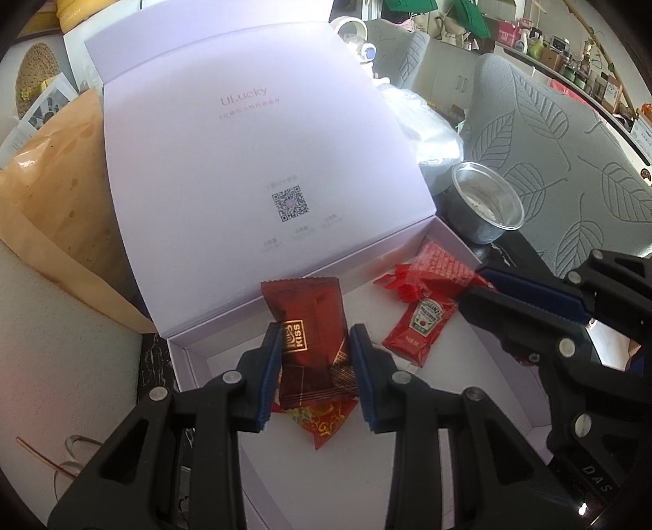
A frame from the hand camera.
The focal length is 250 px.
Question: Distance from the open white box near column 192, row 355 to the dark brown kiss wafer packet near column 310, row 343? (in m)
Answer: 0.101 m

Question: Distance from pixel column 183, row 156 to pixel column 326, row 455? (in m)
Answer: 0.226 m

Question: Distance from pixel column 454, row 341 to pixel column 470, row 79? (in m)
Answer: 0.462 m

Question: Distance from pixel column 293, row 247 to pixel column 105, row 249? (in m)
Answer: 0.164 m

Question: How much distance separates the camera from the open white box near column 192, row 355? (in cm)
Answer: About 15.6 cm from the camera.

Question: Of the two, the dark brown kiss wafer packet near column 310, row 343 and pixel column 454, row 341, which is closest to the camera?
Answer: The dark brown kiss wafer packet near column 310, row 343, it seems.

